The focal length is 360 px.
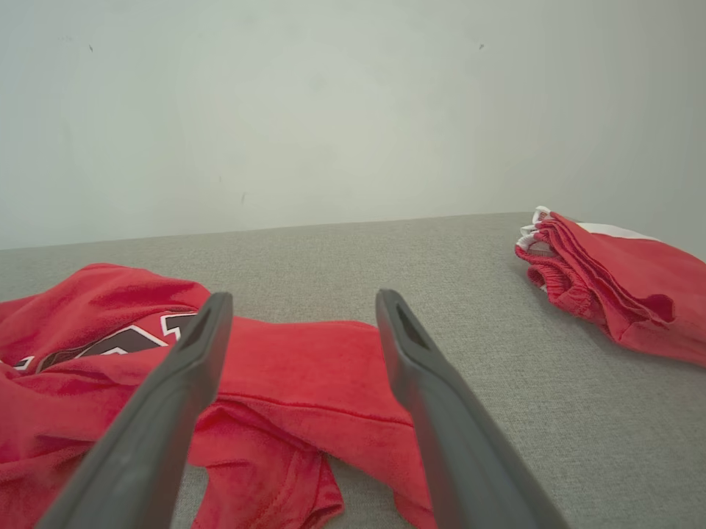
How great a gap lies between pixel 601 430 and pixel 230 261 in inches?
13.15

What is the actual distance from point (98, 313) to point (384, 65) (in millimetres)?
522

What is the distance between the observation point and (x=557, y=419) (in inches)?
8.37

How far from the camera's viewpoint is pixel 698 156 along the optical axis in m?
0.659

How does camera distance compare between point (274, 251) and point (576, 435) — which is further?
point (274, 251)

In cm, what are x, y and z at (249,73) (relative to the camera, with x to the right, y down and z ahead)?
(-15.5, -28.7, 54.7)

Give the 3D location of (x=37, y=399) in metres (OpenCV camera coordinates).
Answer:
(-0.159, 0.068, 0.159)

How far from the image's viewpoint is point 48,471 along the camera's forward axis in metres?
0.154

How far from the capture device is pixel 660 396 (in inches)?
8.99

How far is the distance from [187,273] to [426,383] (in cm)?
32.8

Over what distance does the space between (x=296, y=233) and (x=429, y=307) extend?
8.62 inches

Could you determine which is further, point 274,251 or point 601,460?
point 274,251

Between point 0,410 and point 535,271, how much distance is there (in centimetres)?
38.0

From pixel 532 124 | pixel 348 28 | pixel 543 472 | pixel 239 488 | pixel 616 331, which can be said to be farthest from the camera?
pixel 532 124

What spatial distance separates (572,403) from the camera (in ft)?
0.730

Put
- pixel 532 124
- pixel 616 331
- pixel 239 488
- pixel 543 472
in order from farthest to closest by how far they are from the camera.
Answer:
1. pixel 532 124
2. pixel 616 331
3. pixel 543 472
4. pixel 239 488

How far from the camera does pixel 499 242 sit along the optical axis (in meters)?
0.411

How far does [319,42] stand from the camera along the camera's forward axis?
1.767 ft

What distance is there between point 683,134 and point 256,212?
731mm

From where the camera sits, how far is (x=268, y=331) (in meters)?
0.203

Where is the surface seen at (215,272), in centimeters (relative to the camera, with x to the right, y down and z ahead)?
(-13.9, 0.7, 35.2)

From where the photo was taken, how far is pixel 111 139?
565mm

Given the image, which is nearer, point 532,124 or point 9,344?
point 9,344
